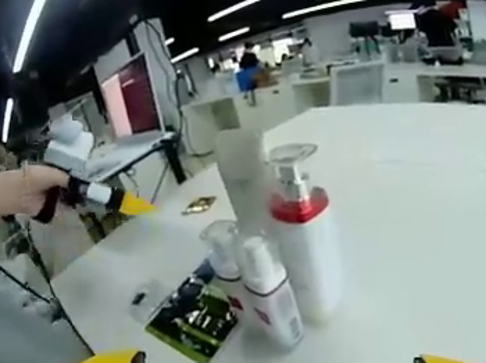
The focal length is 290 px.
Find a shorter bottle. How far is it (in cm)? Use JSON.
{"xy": [270, 293], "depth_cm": 21.3}
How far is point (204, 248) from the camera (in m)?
0.447
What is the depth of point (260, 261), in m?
0.206
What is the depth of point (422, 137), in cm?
62.2
